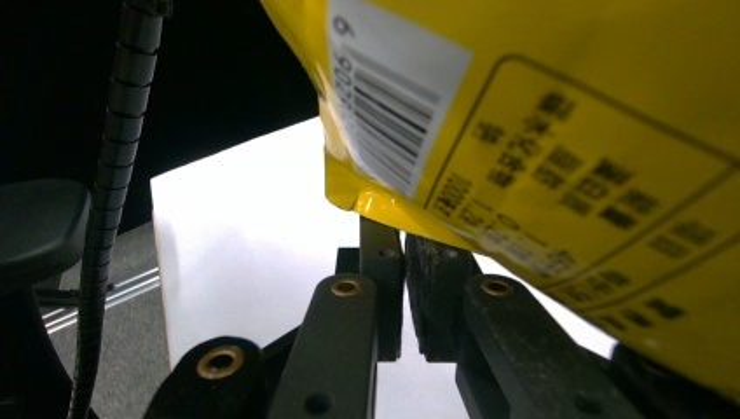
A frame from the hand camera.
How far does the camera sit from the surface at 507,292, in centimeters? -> Close to 7.3 centimeters.
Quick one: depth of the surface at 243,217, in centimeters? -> Around 29.4 centimeters.
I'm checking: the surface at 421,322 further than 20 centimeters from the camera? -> No.
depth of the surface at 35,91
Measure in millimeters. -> Roughly 750 millimeters from the viewpoint.
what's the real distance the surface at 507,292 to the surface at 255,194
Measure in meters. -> ~0.269 meters
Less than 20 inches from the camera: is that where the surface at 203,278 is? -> Yes.
